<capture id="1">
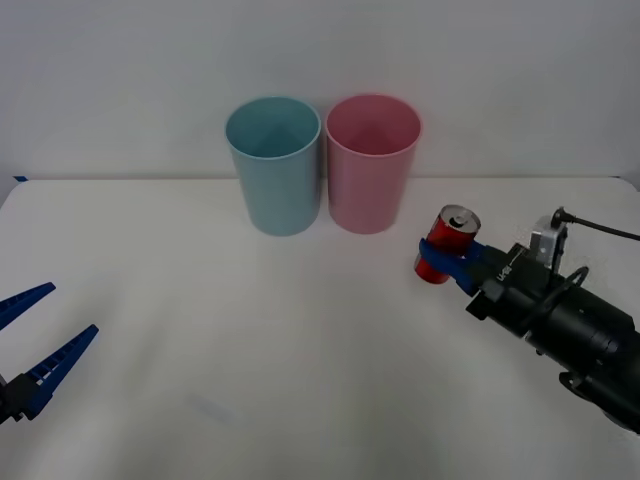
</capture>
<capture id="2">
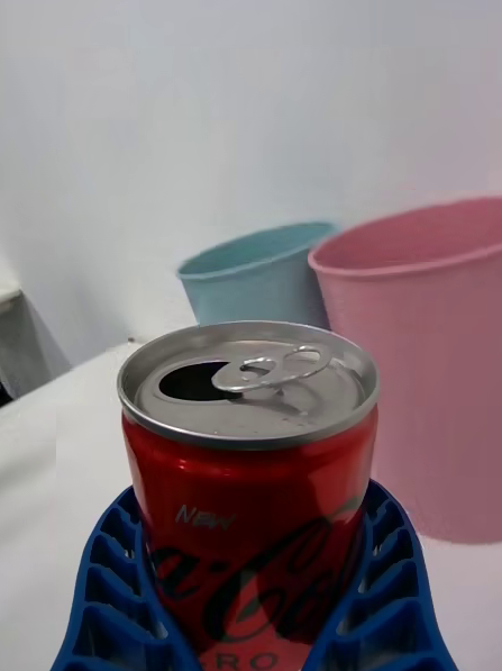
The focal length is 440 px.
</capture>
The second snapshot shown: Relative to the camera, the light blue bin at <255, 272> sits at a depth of 355 mm.
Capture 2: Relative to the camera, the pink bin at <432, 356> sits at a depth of 263 mm.
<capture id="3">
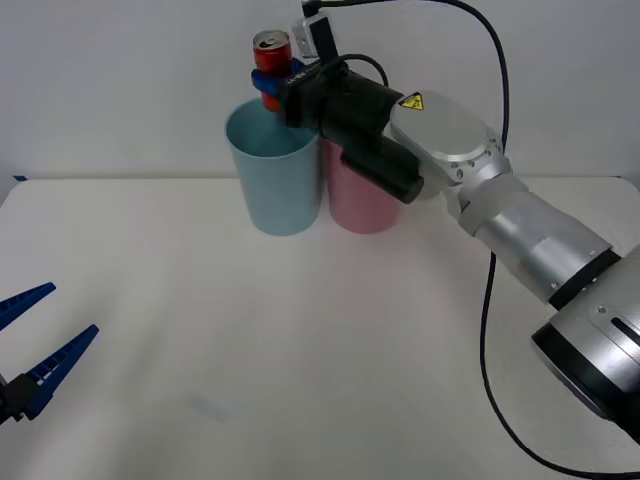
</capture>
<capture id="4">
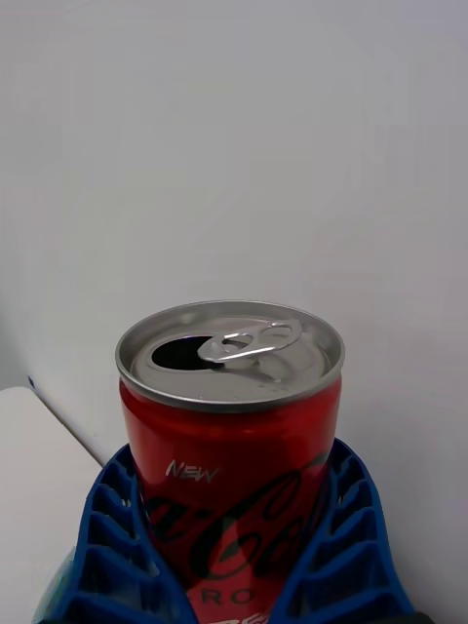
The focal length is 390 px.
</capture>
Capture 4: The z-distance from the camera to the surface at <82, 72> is 272 mm.
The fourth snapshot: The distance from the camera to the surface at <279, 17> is 159 mm.
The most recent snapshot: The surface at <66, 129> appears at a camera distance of 313 mm.
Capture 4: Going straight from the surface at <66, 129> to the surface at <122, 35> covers 109 mm.
